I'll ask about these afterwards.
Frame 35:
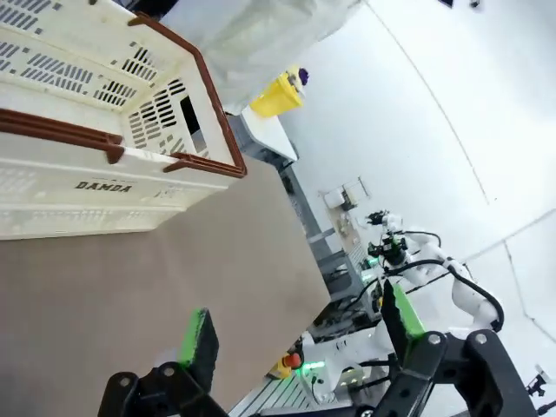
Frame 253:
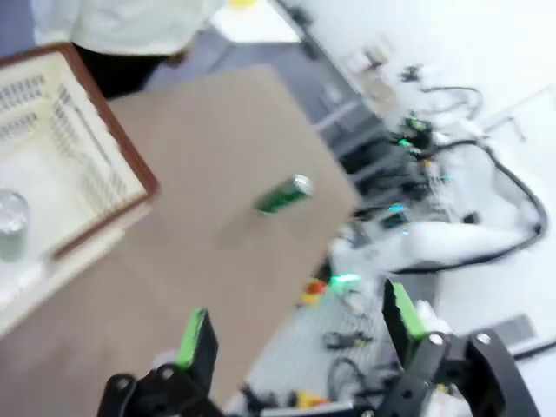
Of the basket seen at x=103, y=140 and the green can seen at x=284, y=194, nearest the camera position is the basket.
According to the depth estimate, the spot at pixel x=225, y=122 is 2.5 ft from the camera.
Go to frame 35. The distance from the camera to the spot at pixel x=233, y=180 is 1.4 ft.
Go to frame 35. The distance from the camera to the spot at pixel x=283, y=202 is 3.9 ft.
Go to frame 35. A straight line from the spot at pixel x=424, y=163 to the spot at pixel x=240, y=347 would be 14.5 ft long.
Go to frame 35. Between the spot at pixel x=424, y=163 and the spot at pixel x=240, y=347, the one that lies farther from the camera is the spot at pixel x=424, y=163.
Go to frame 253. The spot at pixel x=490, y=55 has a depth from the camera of 10.2 ft.
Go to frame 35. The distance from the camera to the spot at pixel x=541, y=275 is 11.6 ft.
